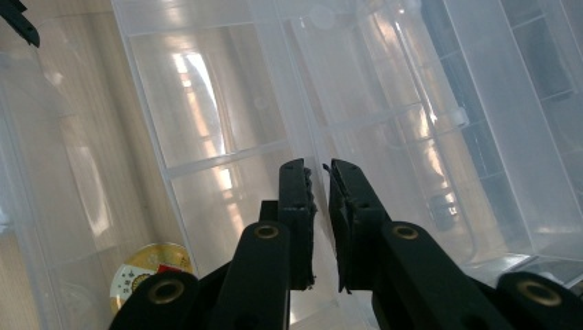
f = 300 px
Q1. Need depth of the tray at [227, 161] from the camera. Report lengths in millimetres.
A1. About 303mm.

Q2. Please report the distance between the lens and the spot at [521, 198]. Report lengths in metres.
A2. About 0.379m.

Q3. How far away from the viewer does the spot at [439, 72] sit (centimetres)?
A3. About 39.1cm.

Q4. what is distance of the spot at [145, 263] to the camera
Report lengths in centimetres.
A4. About 23.2cm.

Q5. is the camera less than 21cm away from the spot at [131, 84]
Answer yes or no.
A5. No.

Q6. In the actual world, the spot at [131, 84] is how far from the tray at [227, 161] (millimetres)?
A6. About 114mm.

